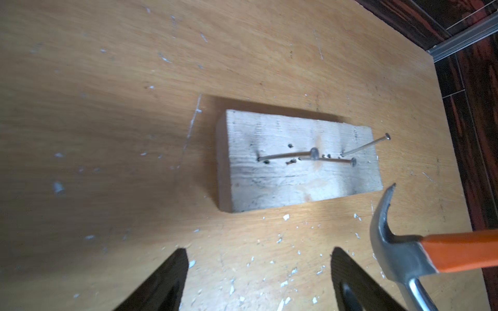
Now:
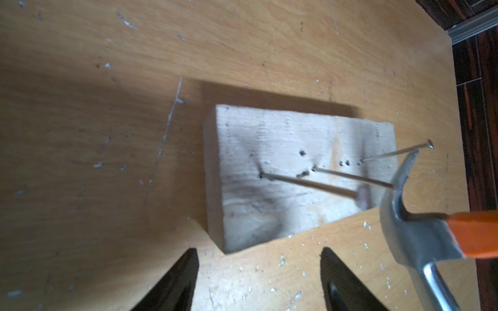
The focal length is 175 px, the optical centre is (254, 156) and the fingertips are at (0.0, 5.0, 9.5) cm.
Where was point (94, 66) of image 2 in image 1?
[143, 88]
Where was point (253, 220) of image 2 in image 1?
[253, 191]
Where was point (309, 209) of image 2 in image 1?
[296, 188]
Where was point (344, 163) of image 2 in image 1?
[325, 156]
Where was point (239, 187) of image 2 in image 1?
[242, 166]
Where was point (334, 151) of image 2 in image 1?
[317, 146]
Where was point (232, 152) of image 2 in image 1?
[237, 141]
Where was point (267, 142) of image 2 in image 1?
[263, 136]
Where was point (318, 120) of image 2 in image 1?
[302, 122]
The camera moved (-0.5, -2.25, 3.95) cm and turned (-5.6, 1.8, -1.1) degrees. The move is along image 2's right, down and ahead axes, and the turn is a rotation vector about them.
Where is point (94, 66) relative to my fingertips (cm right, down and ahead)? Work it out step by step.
Match in image 1: (143, 88)
Lens distortion: small
Without the rotation = (143, 88) rotated by (5.6, -1.8, 1.1) degrees = (131, 63)
Parallax in x = 131 - 94 = 37 px
Pixels from centre = 131 - 254 = -123 px
Depth = (focal length * move right - pixels from centre * move ahead) / parallax = (175 * (-0.5) - (-123) * 3.95) / 37 = (-87.5 - (-485.85)) / 37 = 398.35 / 37 = 10.8 cm
Right of the camera: about -9.9 cm
Down from the camera: about -5.3 cm
Offset = (right, down, depth) - fingertips = (-9.9, -5.3, 10.8) - (0.0, 5.0, 9.5) = (-9.9, -10.3, 1.3) cm
If I closed now, would that point be between the fingertips? no
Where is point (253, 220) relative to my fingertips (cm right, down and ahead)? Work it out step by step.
Match in image 1: (253, 191)
Lens distortion: small
Without the rotation = (253, 191) rotated by (5.6, -1.8, 1.1) degrees = (247, 173)
Parallax in y = 173 - 220 = -47 px
Pixels from centre = 173 - 156 = 17 px
Depth = (focal length * move down - pixels from centre * move ahead) / parallax = (175 * (-2.25) - 17 * 3.95) / (-47) = (-393.75 - 67.15) / (-47) = -460.9 / (-47) = 9.8 cm
Right of the camera: about 0.0 cm
Down from the camera: about 3.4 cm
Offset = (right, down, depth) - fingertips = (0.0, 3.4, 9.8) - (0.0, 5.0, 9.5) = (0.0, -1.6, 0.3) cm
If I closed now, would that point be between the fingertips? maybe
